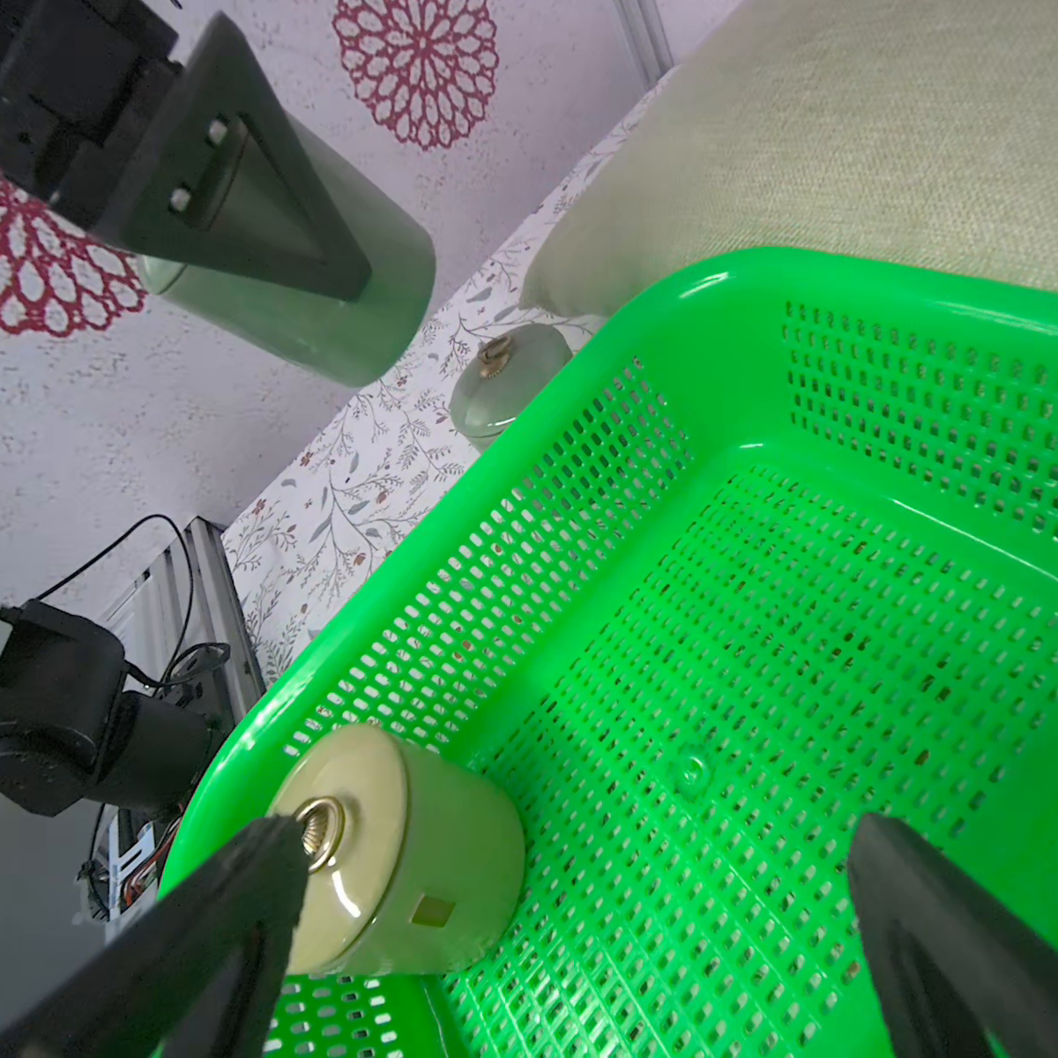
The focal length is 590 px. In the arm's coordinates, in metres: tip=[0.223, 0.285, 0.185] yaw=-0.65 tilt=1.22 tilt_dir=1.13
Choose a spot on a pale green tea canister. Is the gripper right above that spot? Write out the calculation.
Pale green tea canister: pixel (324, 301)
Going straight down, the gripper lands at: (808, 968)
Offset right in the picture ≈ -0.091 m
Offset up in the picture ≈ 0.176 m
Picture right, in the arm's axes = (cos(yaw), sin(yaw)) = (cos(-0.65), sin(-0.65)) = (0.796, -0.605)
Picture up, in the arm's axes = (-sin(yaw), cos(yaw)) = (0.605, 0.796)
Move = offset right × picture right + offset up × picture up = -0.091 × (0.796, -0.605) + 0.176 × (0.605, 0.796) = (0.034, 0.195) m
Target = tip + move = (0.223, 0.285) + (0.034, 0.195) = (0.257, 0.480) m
Length of the move = √(0.034² + 0.195²) = 0.198 m
Lined up (within 0.02 m)? 0.198 ≥ 0.02, so no
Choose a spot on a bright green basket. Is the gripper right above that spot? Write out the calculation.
Bright green basket: pixel (928, 293)
Going straight down, the gripper lands at: (808, 968)
Offset right in the picture ≈ 0.108 m
Offset up in the picture ≈ 0.182 m
Picture right, in the arm's axes = (cos(yaw), sin(yaw)) = (cos(-0.65), sin(-0.65)) = (0.796, -0.605)
Picture up, in the arm's axes = (-sin(yaw), cos(yaw)) = (0.605, 0.796)
Move = offset right × picture right + offset up × picture up = 0.108 × (0.796, -0.605) + 0.182 × (0.605, 0.796) = (0.196, 0.080) m
Target = tip + move = (0.223, 0.285) + (0.196, 0.080) = (0.419, 0.365) m
Length of the move = √(0.196² + 0.080²) = 0.212 m
Lined up (within 0.02 m)? 0.212 ≥ 0.02, so no
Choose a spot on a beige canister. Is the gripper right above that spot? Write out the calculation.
Beige canister: pixel (395, 853)
Going straight down, the gripper lands at: (808, 968)
Offset right in the picture ≈ -0.115 m
Offset up in the picture ≈ 0.027 m
Picture right, in the arm's axes = (cos(yaw), sin(yaw)) = (cos(-0.65), sin(-0.65)) = (0.796, -0.605)
Picture up, in the arm's axes = (-sin(yaw), cos(yaw)) = (0.605, 0.796)
Move = offset right × picture right + offset up × picture up = -0.115 × (0.796, -0.605) + 0.027 × (0.605, 0.796) = (-0.075, 0.091) m
Target = tip + move = (0.223, 0.285) + (-0.075, 0.091) = (0.148, 0.376) m
Length of the move = √((-0.075)² + 0.091²) = 0.118 m
Lined up (within 0.02 m)? 0.118 ≥ 0.02, so no
